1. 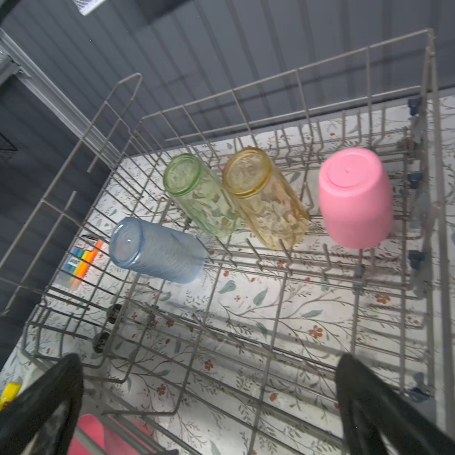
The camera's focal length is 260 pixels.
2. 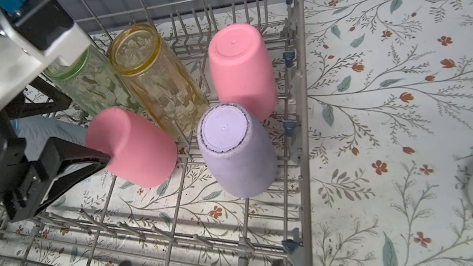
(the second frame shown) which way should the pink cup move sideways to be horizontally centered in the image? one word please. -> Right.
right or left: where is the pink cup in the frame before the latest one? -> Right.
